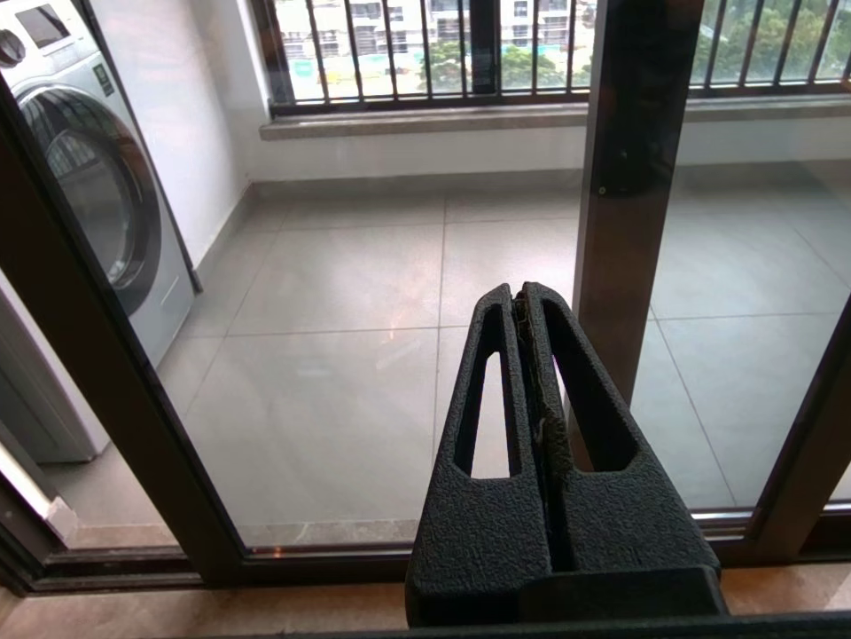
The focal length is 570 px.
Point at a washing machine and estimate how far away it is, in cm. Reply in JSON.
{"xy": [27, 41], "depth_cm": 49.9}
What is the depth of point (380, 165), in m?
0.584
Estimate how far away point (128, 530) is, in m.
1.127
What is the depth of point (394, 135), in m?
0.568
